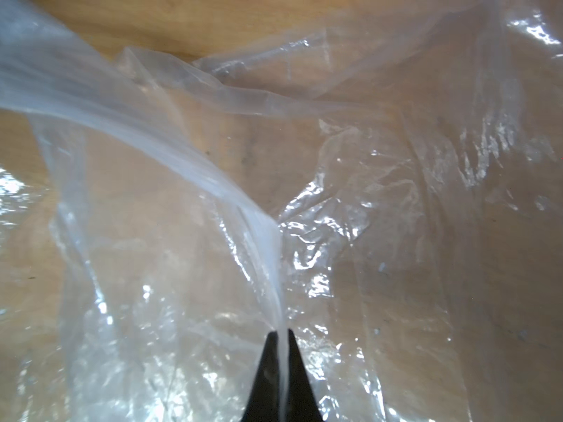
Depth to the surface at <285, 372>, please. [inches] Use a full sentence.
The surface at <285, 372> sits 2.9 in from the camera.
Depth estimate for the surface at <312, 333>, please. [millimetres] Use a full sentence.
The depth of the surface at <312, 333> is 185 mm.
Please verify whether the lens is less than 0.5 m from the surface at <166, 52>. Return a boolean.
True
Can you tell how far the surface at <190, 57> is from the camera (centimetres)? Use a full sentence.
The surface at <190, 57> lies at roughly 22.5 cm from the camera.
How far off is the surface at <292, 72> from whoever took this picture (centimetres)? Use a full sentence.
The surface at <292, 72> is at a depth of 22.2 cm.
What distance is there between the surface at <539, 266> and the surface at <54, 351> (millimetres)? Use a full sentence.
The real-world distance between the surface at <539, 266> and the surface at <54, 351> is approximately 386 mm.
